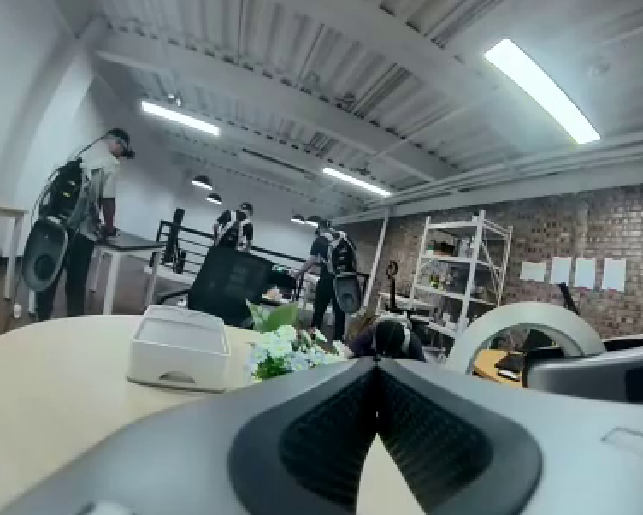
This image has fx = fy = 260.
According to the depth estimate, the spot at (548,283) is 7 feet from the camera.
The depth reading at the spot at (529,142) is 7 feet.
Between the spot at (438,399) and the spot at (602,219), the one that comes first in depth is the spot at (438,399).
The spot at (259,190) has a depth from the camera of 17 feet.
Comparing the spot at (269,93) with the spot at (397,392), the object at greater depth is the spot at (269,93).
